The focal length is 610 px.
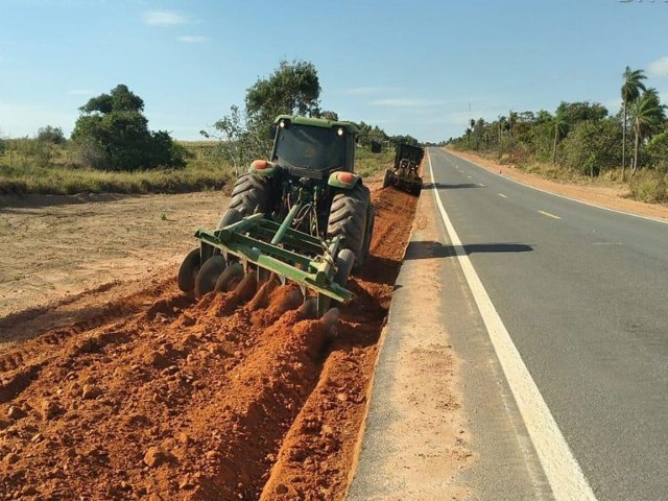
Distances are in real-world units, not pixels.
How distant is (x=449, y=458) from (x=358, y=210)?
17.5 ft

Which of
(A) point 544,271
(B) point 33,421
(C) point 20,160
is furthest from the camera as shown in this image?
(C) point 20,160

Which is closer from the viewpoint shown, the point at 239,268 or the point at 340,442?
the point at 340,442

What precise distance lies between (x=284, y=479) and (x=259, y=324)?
303 centimetres

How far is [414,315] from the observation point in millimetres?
6824

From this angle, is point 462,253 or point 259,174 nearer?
point 259,174

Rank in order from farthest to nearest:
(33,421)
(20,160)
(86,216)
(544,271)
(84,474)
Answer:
(20,160) → (86,216) → (544,271) → (33,421) → (84,474)

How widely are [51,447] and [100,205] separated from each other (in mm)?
18975

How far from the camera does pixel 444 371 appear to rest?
504 cm

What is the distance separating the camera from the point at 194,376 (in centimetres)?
487

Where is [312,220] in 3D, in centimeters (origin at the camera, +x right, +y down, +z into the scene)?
(-32, -45, 920)

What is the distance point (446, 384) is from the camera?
4723 millimetres

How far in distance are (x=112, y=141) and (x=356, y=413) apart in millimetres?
33478

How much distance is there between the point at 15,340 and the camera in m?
5.90

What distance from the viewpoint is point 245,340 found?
5.91 metres

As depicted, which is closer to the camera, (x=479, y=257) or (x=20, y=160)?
(x=479, y=257)

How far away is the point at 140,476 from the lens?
334 centimetres

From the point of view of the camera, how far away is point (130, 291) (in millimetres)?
8094

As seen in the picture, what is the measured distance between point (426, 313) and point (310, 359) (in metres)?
1.84

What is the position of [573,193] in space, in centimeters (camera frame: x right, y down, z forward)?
(1203, -286, 3053)

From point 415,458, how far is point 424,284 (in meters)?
4.98

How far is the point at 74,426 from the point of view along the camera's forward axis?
384 cm

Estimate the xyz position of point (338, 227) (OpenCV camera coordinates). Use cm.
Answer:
(6, -32, 838)
